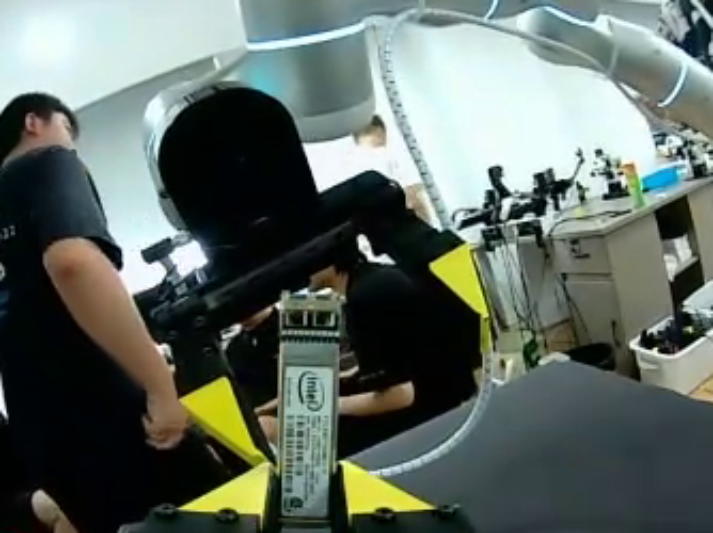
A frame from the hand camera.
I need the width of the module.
about 1.4 cm
